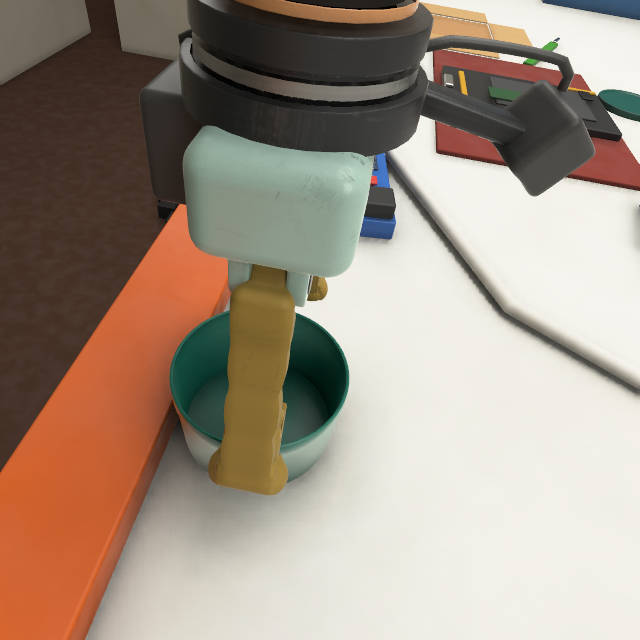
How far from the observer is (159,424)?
9.39 inches

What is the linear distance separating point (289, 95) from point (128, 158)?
2078 millimetres

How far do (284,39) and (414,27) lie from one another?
0.111 ft

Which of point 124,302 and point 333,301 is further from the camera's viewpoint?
point 333,301

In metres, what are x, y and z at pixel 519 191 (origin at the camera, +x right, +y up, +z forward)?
(0.204, 0.131, 0.491)

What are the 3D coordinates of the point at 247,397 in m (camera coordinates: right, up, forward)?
(-0.025, -0.026, 0.163)

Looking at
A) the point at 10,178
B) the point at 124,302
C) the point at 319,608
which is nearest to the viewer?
the point at 319,608

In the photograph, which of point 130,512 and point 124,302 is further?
point 124,302

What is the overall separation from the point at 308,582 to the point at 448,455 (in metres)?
0.103

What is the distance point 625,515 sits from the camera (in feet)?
0.847

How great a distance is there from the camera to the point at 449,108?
0.473 feet

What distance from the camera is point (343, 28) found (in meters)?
0.108

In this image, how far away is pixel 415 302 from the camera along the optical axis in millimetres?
356

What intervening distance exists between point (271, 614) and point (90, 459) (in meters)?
0.107

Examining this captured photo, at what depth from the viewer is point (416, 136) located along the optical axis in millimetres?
552

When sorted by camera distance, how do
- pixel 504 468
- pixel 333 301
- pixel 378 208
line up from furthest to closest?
1. pixel 378 208
2. pixel 333 301
3. pixel 504 468

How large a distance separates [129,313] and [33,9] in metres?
2.892

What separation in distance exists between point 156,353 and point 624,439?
0.283 m

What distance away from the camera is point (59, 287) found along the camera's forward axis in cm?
141.3

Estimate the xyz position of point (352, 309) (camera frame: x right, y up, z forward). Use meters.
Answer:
(0.023, 0.007, 0.343)

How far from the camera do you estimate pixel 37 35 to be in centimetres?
243.1

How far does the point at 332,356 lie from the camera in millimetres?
261

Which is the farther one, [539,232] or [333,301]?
[539,232]
